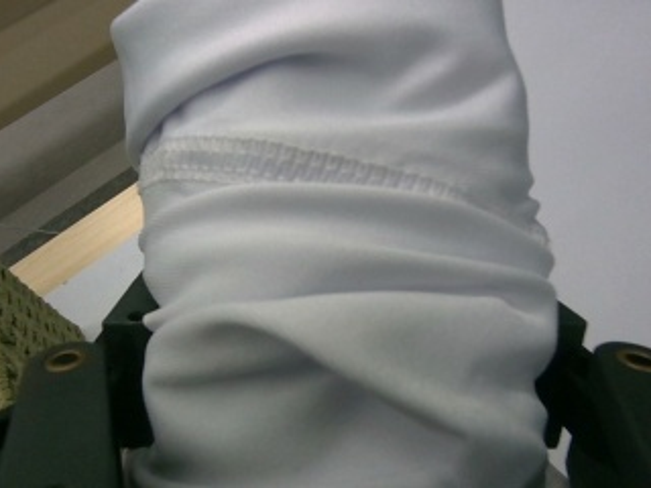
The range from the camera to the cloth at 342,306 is 5.8 cm.
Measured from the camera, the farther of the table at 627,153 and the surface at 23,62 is the surface at 23,62.
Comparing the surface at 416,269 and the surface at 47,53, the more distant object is the surface at 47,53.
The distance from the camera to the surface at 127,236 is 44.6 cm.
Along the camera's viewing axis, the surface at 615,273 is 30.2 cm out.
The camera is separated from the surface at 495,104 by 6.8 cm.
